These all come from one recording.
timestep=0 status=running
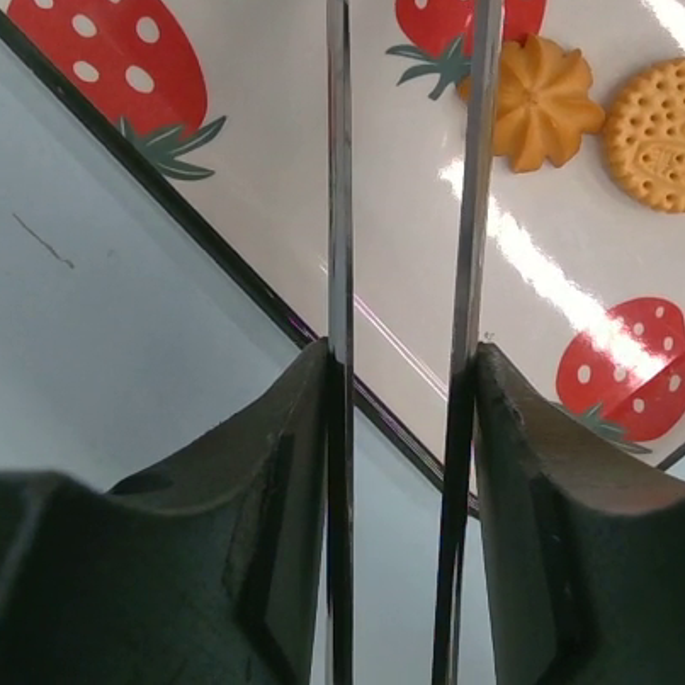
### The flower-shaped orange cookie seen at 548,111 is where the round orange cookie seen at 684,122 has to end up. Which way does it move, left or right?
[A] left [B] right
[A]

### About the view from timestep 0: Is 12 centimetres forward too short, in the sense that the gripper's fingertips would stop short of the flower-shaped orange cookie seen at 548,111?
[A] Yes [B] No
[B]

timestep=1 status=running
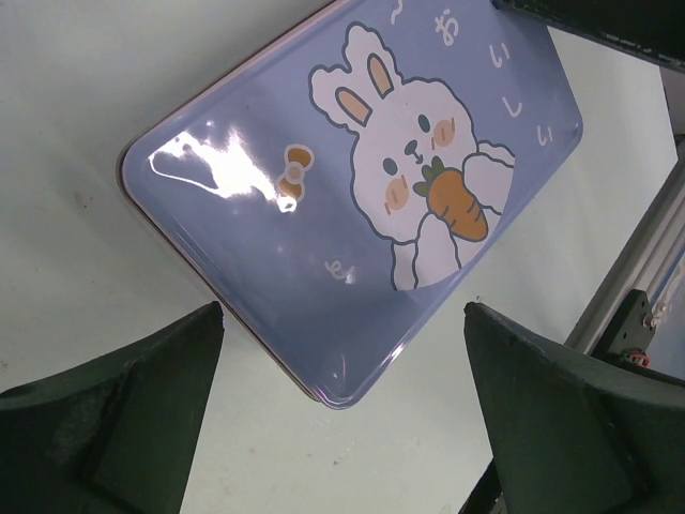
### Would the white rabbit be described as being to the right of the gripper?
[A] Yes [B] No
[A]

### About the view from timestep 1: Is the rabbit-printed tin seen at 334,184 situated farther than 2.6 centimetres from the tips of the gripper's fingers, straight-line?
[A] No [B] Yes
[B]

